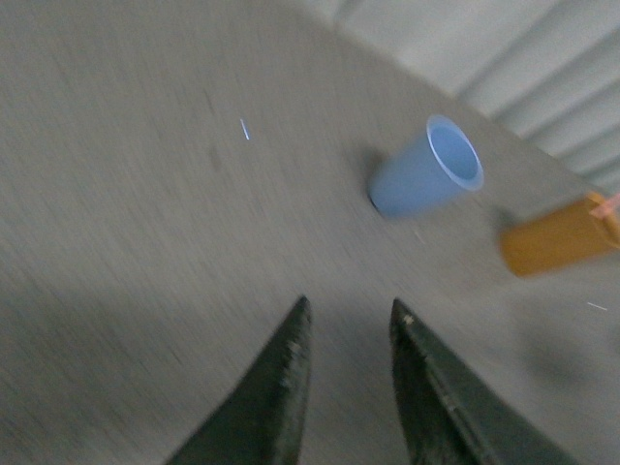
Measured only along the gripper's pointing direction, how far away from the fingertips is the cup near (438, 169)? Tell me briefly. Still 26.9 cm.
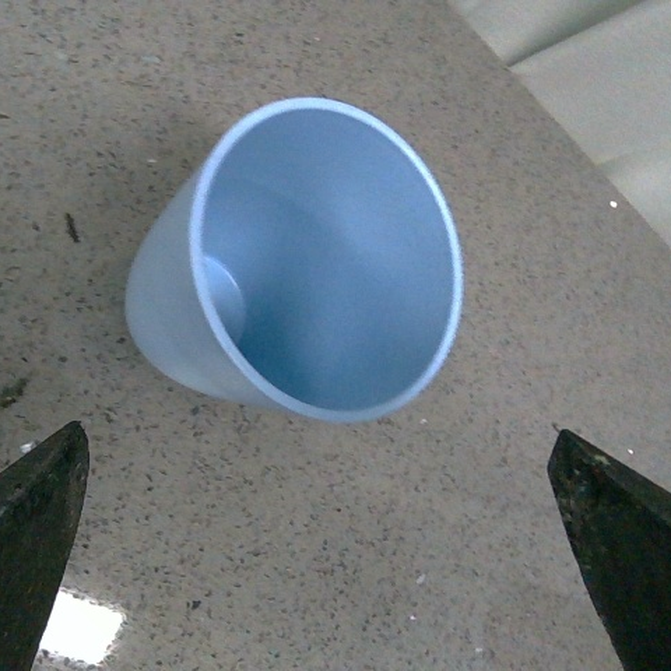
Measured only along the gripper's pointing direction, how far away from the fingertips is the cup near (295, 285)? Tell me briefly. Still 11.2 cm.
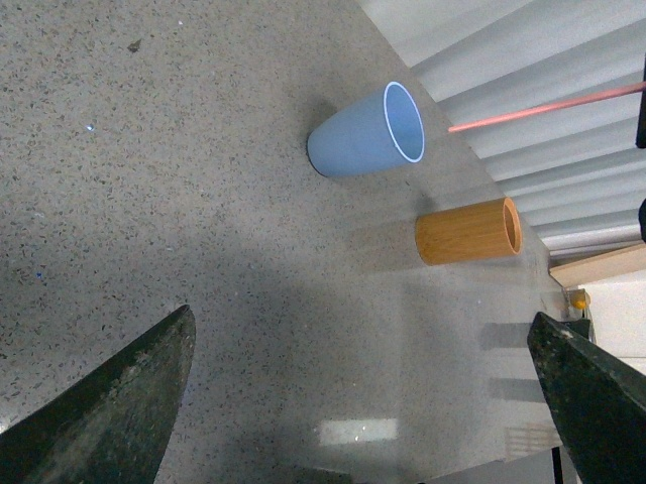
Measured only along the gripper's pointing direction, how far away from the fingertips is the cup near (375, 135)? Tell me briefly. Still 28.5 cm.
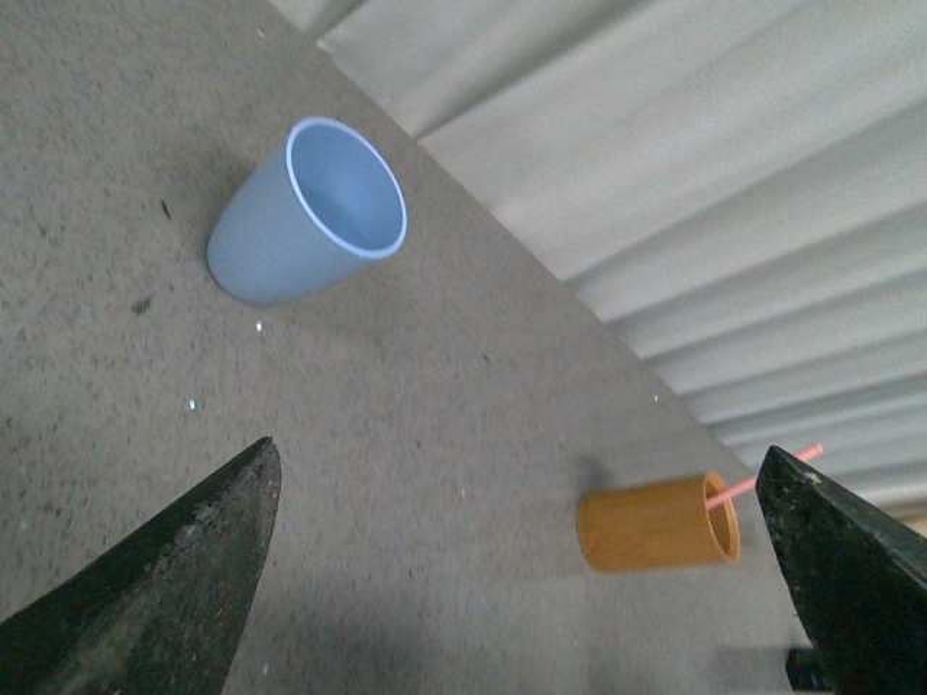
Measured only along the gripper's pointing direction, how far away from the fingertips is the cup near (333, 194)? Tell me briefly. Still 26.9 cm.
